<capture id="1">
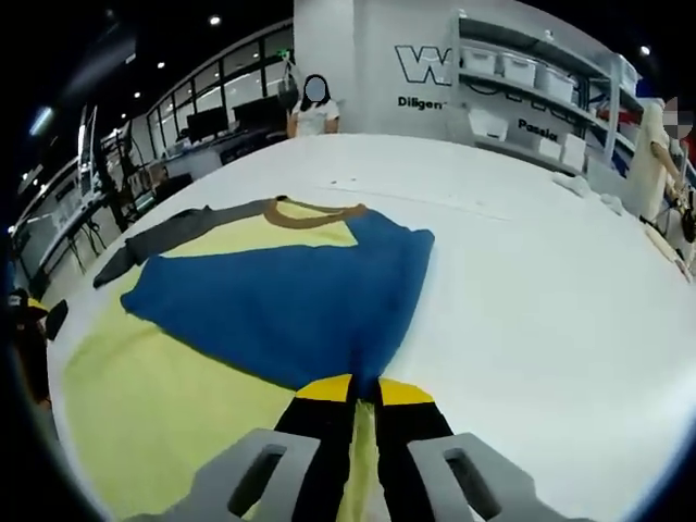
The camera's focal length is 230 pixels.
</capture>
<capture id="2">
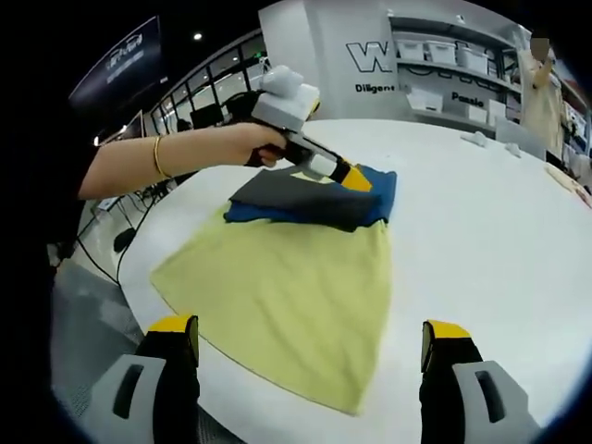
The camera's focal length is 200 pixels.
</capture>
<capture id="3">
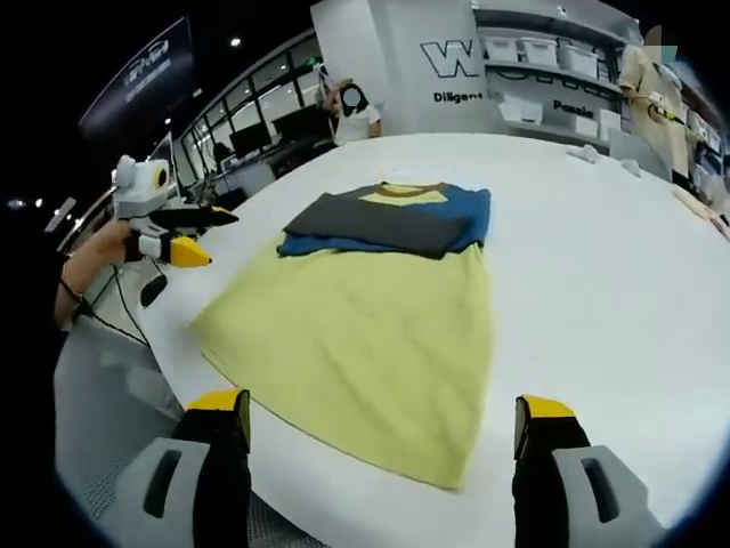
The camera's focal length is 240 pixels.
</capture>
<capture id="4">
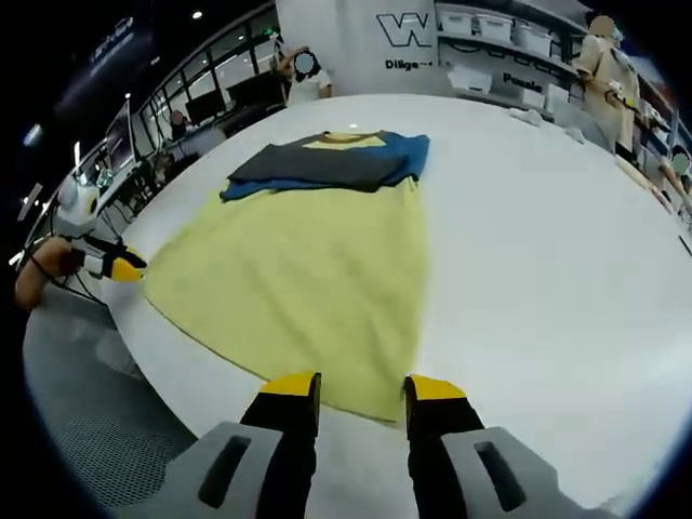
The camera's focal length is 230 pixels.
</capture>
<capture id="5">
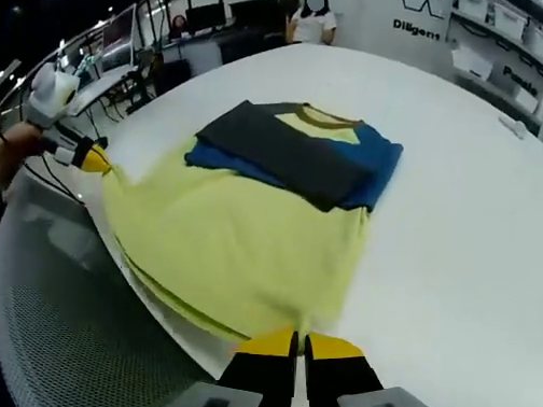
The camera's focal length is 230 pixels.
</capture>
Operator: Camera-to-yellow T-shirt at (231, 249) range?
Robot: Roughly 23.4 centimetres
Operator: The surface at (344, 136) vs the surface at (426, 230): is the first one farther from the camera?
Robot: Yep
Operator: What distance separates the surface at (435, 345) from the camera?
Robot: Roughly 14.2 centimetres
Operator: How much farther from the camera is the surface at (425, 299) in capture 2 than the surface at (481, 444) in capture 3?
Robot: 4.9 centimetres
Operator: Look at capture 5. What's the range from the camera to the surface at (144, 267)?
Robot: Roughly 20.8 centimetres
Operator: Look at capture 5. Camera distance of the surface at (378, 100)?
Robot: Roughly 45.6 centimetres
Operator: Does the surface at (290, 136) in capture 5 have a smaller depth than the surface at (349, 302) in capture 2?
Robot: Nope
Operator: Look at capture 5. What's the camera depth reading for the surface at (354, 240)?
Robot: Roughly 22.6 centimetres
